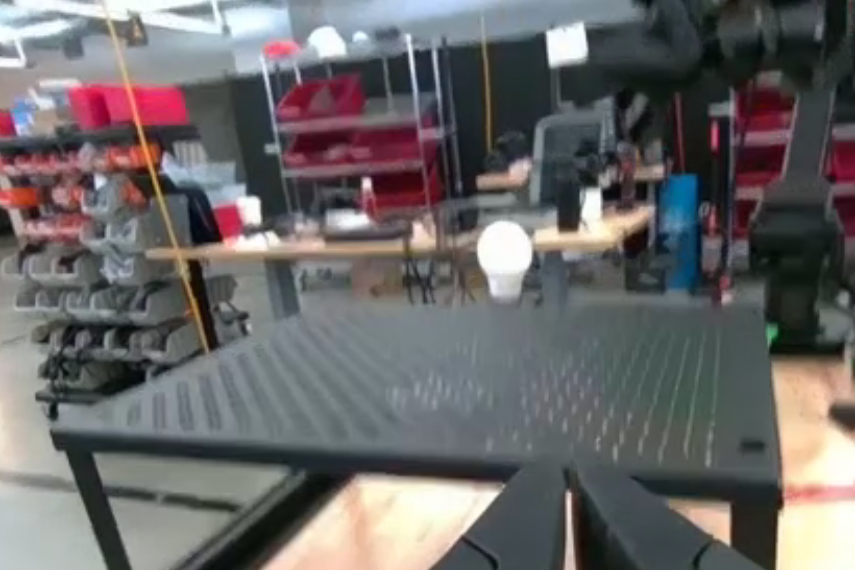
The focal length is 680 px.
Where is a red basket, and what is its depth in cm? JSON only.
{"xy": [320, 99], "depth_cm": 481.6}
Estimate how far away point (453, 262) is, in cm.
210.9
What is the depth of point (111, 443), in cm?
30.4
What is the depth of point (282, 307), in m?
2.809
